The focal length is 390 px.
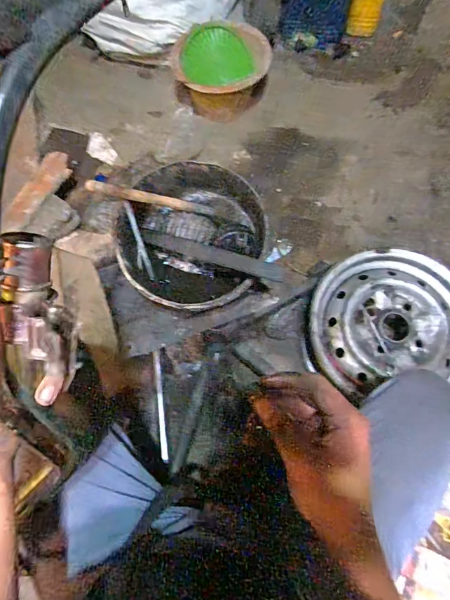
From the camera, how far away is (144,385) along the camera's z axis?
90.6cm

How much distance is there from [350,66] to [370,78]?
76 millimetres

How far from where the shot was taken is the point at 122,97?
115.6cm

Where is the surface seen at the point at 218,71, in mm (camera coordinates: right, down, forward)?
(-19, -641, 1104)

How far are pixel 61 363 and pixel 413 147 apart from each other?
1138mm

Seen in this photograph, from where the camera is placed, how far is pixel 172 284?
565 millimetres

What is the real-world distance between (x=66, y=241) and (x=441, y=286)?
0.891 meters

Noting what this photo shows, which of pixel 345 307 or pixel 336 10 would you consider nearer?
pixel 345 307

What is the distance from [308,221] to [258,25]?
2.090ft

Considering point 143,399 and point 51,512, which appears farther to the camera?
point 143,399

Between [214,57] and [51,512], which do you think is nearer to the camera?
[51,512]

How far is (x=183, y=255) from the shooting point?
0.567 metres

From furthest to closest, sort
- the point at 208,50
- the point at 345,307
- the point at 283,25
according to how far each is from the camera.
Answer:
1. the point at 283,25
2. the point at 208,50
3. the point at 345,307

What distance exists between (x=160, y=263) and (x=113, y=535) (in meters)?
0.361

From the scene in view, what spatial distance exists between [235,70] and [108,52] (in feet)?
1.248

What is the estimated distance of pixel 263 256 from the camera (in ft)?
3.371

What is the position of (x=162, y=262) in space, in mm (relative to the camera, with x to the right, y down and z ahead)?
(-90, -54, 564)

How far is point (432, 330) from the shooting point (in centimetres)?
81.1

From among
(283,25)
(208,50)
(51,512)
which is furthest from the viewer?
(283,25)

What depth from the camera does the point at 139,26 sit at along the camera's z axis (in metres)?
1.100

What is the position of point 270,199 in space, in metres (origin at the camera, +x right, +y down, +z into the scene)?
(0.128, -0.285, 1.115)

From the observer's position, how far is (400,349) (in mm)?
808

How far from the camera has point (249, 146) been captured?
44.05 inches
